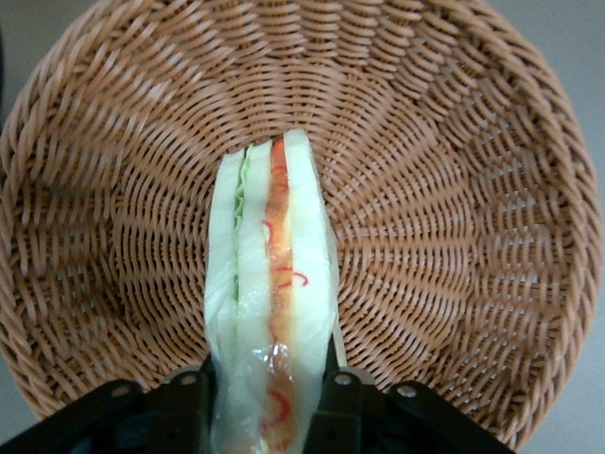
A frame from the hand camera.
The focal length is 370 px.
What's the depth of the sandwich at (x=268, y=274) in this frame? Approximately 14.1 centimetres
